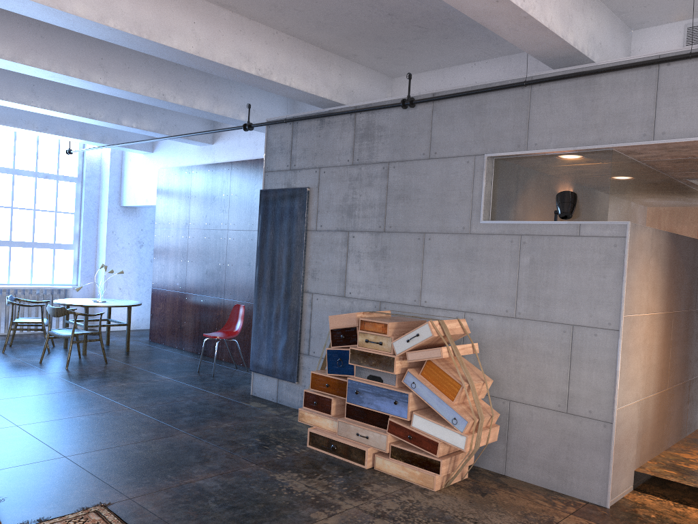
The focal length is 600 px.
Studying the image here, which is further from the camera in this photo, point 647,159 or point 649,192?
point 649,192

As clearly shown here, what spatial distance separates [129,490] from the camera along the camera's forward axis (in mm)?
4302

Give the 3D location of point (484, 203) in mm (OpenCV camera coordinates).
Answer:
(967, -627, 5298)

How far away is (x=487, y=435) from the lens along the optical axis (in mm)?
4700

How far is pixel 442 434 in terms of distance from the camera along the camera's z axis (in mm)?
4634

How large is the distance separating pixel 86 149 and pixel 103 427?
639 centimetres

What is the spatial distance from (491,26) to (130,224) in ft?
32.2

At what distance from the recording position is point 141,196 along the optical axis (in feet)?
37.6

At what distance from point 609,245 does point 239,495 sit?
10.8 ft

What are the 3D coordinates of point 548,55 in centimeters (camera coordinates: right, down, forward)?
(139, -176, 485)

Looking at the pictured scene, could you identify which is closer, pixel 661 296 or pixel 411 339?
pixel 411 339

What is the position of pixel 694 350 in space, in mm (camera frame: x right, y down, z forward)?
(3225, 758, 6091)

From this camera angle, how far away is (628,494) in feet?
15.8

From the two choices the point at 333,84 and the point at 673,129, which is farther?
the point at 333,84

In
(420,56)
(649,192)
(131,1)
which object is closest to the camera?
(131,1)

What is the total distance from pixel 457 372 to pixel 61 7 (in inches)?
161

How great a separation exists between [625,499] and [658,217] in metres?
2.53

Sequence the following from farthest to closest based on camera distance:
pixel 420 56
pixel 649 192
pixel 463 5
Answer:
1. pixel 420 56
2. pixel 649 192
3. pixel 463 5

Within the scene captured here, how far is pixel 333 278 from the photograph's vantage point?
6501mm

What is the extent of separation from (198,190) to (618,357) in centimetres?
767

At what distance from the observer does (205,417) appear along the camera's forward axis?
6.28 metres

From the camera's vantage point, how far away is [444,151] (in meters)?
5.57

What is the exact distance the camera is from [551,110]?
16.0 ft
